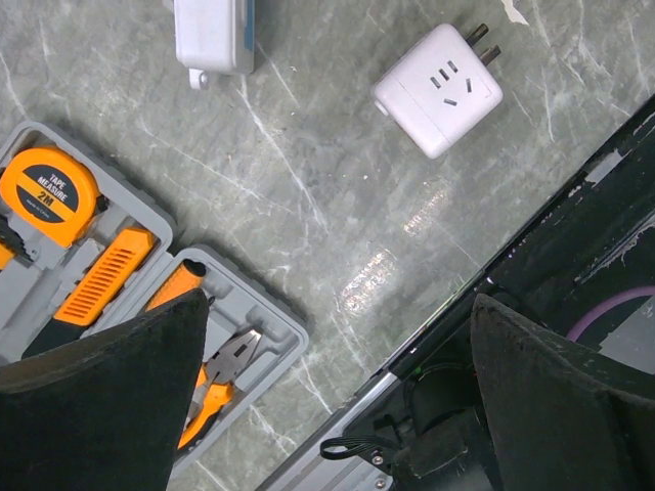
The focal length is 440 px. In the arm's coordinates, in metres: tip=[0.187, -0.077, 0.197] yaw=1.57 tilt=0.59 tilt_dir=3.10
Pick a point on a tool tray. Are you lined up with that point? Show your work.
Tool tray: at (18, 301)
Going straight down, the gripper lands at: (342, 196)
Gap right in the image ≈ -0.245 m
Gap up in the image ≈ -0.077 m
Image right, in the arm's axes = (cos(yaw), sin(yaw)) = (cos(1.57), sin(1.57)) = (0.001, 1.000)
Image up, in the arm's axes = (-sin(yaw), cos(yaw)) = (-1.000, 0.001)
Move = gap right × image right + gap up × image up = -0.245 × (0.001, 1.000) + (-0.077) × (-1.000, 0.001) = (0.077, -0.245) m
Goal = tip + move = (0.187, -0.077) + (0.077, -0.245) = (0.264, -0.322) m
Length of the move = √(0.077² + (-0.245)²) = 0.257 m
Lined up (within 0.02 m)? 0.257 ≥ 0.02, so no
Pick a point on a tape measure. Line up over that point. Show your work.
Tape measure: at (49, 189)
Going straight down, the gripper lands at: (342, 196)
Gap right in the image ≈ -0.198 m
Gap up in the image ≈ 0.010 m
Image right, in the arm's axes = (cos(yaw), sin(yaw)) = (cos(1.57), sin(1.57)) = (0.001, 1.000)
Image up, in the arm's axes = (-sin(yaw), cos(yaw)) = (-1.000, 0.001)
Move = gap right × image right + gap up × image up = -0.198 × (0.001, 1.000) + 0.010 × (-1.000, 0.001) = (-0.010, -0.198) m
Goal = tip + move = (0.187, -0.077) + (-0.010, -0.198) = (0.177, -0.275) m
Length of the move = √((-0.010)² + (-0.198)²) = 0.198 m
Lined up already (within 0.02 m)? 0.198 ≥ 0.02, so no
